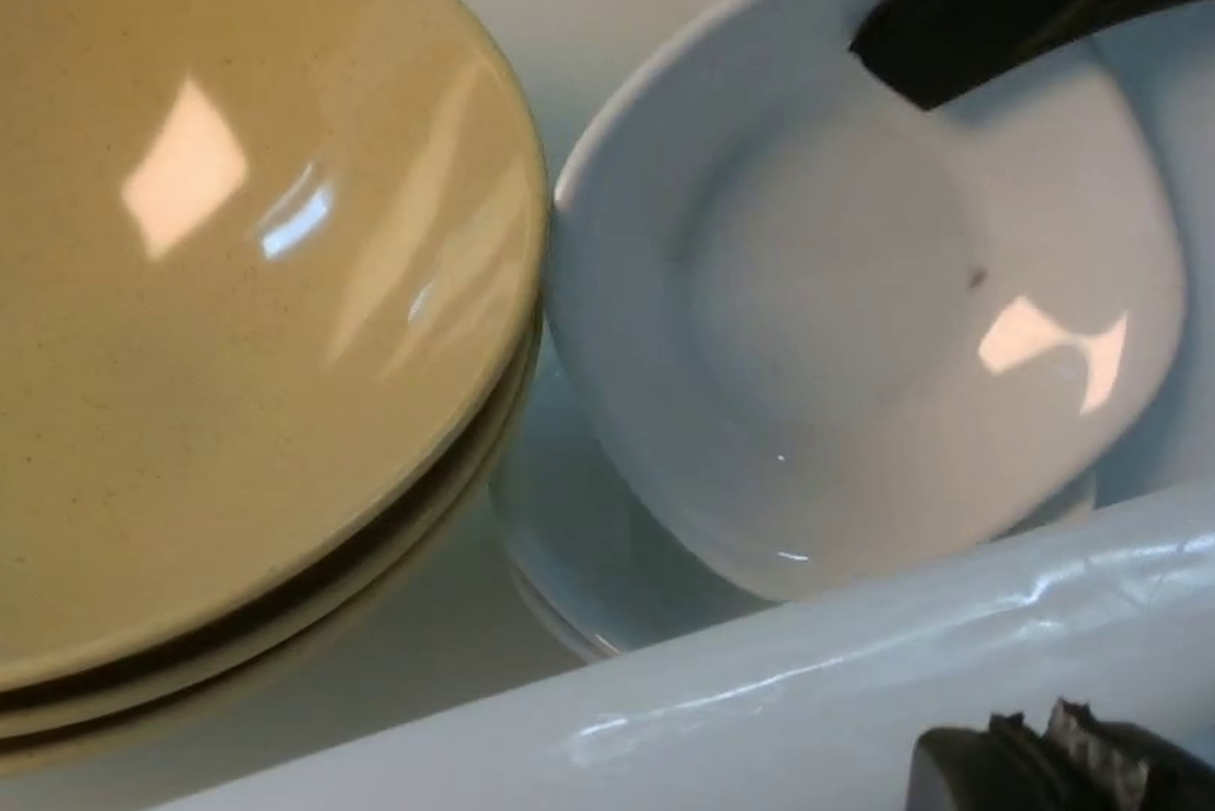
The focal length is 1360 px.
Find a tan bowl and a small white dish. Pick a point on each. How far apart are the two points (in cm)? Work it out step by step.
Tan bowl: pixel (43, 203), depth: about 33.8 cm
Small white dish: pixel (864, 282), depth: about 30.3 cm
Difference in the image plane: about 19.5 cm
Depth difference = 33.8 - 30.3 = 3.5 cm
Straight-line distance = sqrt(difference in the image plane^2 + depth difference^2) = sqrt(19.5^2 + 3.5^2) = 19.8 cm
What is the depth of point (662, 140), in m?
0.284
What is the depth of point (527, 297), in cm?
25.4
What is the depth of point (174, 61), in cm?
33.2
